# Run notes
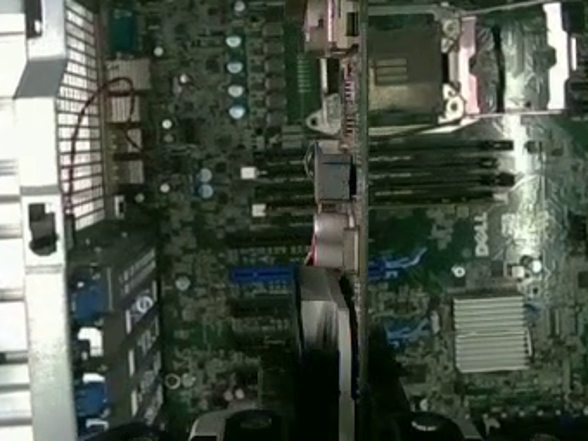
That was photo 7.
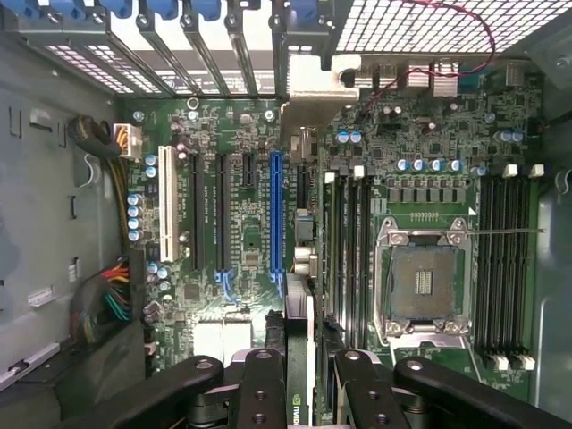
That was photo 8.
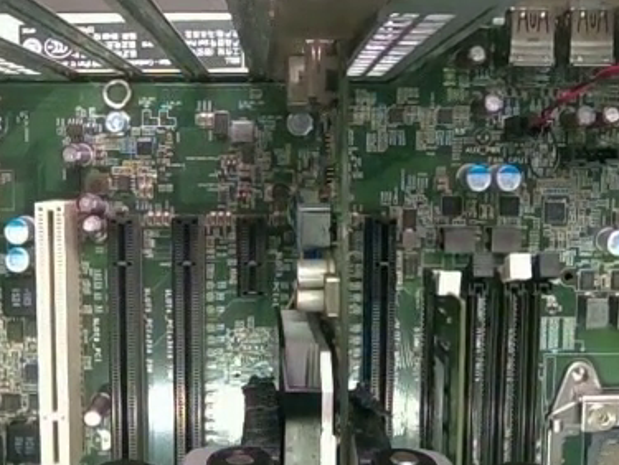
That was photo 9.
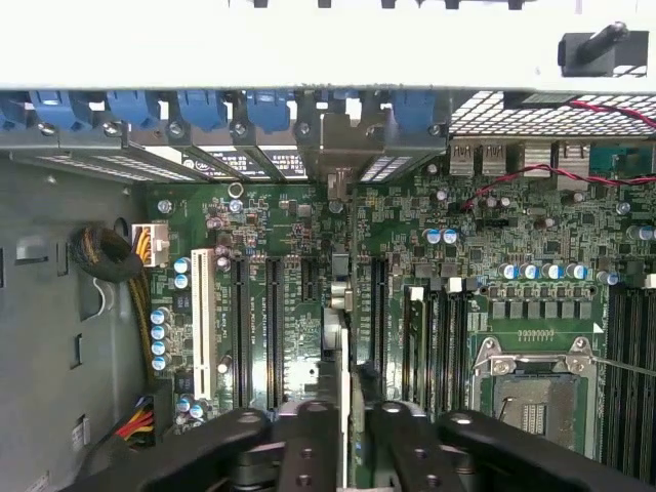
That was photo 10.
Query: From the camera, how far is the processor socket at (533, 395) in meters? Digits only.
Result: 0.242
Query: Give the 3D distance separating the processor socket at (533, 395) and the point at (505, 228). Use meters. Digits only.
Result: 0.103
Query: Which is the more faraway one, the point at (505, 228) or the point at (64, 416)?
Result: point at (505, 228)
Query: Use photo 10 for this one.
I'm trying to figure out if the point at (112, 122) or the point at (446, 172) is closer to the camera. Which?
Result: point at (112, 122)
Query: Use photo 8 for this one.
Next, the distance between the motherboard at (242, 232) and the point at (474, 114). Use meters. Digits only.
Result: 0.202
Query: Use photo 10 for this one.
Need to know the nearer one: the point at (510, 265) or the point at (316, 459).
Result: point at (316, 459)
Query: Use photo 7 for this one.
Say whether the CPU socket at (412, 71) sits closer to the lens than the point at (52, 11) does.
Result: Nope
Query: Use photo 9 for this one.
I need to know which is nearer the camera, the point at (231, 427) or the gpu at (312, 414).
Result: gpu at (312, 414)
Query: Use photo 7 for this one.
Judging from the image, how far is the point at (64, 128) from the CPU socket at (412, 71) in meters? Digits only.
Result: 0.210
